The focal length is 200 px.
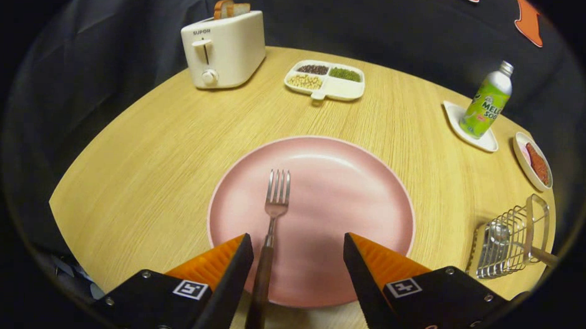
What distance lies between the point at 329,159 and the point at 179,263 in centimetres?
23.2

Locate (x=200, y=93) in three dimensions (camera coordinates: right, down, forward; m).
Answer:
(-0.201, -0.173, 0.382)

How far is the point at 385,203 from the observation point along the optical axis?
21.2cm

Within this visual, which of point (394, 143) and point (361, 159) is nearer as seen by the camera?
point (361, 159)

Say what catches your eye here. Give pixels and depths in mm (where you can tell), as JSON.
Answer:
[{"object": "fork", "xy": [270, 228], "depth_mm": 193}, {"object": "cream toaster", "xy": [223, 48], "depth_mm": 296}, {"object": "wire cutlery holder", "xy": [512, 238]}, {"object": "green bottle", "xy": [487, 101]}, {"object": "pink plate", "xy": [343, 185], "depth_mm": 234}]

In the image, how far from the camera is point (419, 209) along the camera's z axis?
21.7 cm

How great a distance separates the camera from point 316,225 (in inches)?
8.00

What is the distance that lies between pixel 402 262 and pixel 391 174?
0.143 m

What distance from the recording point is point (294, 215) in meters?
0.210

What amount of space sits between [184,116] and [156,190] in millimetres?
175

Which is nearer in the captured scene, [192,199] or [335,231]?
[335,231]

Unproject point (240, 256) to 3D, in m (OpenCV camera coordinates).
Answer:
(-0.034, 0.068, 0.117)

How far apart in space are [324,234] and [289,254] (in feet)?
0.138

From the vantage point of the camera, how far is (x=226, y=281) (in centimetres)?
8.6

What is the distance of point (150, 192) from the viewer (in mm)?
228

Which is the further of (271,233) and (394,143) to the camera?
(394,143)

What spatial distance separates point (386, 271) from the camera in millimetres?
88

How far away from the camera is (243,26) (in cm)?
28.5
